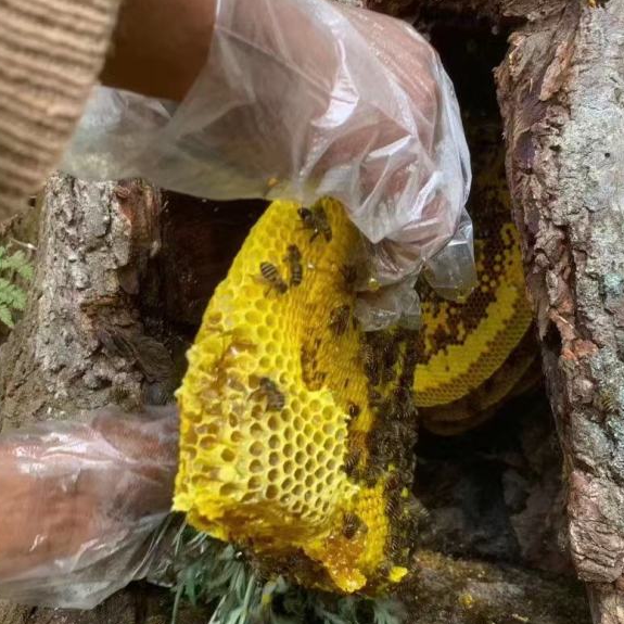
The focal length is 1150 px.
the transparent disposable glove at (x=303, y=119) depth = 45.7 cm
